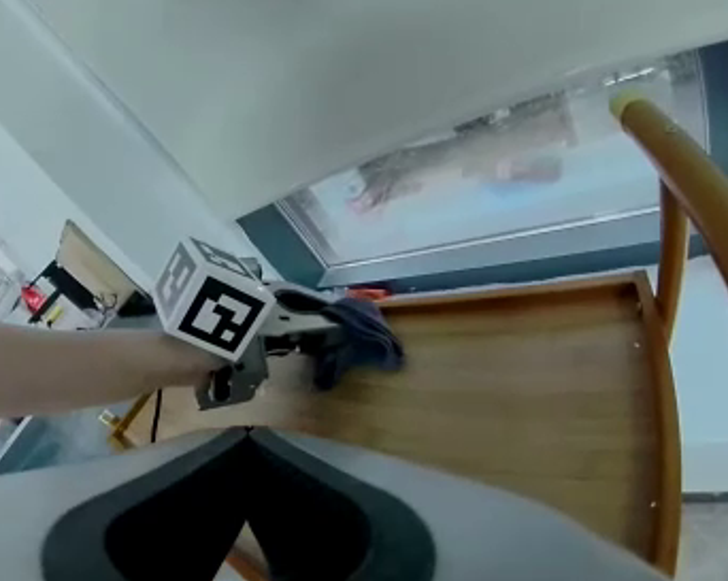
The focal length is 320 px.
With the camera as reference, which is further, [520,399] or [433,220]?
[433,220]

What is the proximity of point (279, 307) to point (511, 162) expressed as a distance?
1.881 feet

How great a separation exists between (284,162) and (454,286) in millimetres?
436

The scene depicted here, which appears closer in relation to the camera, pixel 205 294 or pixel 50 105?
pixel 205 294

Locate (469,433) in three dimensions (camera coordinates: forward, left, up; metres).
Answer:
(0.245, -0.084, -0.107)

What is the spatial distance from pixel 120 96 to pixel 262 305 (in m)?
0.597

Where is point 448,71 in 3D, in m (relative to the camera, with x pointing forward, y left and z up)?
(0.333, -0.108, 0.241)

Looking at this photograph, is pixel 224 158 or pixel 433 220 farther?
pixel 433 220

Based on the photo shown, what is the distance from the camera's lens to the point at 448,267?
720 mm

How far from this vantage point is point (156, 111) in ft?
1.524

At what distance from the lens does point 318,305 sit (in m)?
0.343

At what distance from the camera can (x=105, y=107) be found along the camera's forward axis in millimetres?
460

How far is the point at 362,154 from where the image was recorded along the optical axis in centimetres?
44.5

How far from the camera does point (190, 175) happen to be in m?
0.574

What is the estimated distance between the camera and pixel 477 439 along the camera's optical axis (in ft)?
0.781

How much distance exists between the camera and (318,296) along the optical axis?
35.4 centimetres

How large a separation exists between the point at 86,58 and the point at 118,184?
0.281 metres

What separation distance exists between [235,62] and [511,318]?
0.472 metres

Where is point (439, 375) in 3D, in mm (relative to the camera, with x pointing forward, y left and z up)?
(298, -70, -76)

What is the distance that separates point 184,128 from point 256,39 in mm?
243

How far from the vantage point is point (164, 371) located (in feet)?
0.745
